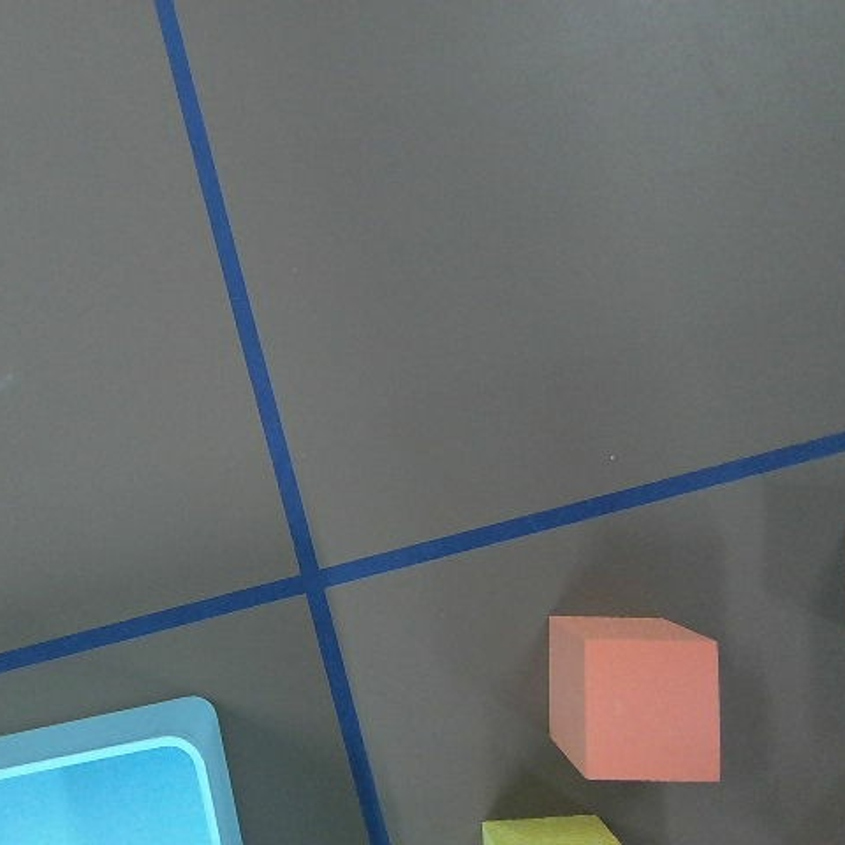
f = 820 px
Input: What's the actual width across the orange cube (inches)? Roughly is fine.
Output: 3
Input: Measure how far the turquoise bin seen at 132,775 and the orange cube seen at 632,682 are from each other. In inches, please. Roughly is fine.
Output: 10
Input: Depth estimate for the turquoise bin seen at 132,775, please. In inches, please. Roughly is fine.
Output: 17
